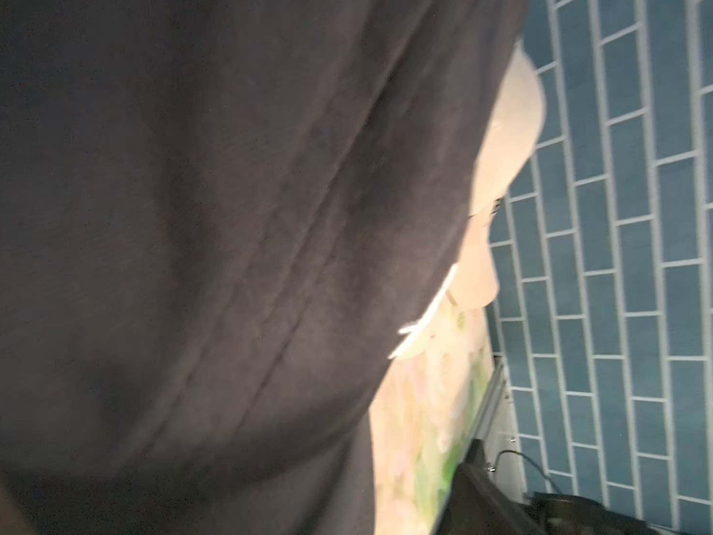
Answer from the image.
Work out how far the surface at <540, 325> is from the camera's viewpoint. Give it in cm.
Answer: About 57.3 centimeters.
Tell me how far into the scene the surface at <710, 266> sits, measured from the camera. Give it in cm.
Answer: About 45.9 centimeters.
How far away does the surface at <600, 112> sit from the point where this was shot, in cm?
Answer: About 48.6 centimeters.
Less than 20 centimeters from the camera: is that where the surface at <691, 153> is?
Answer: No.
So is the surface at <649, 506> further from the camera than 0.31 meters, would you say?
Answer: Yes.
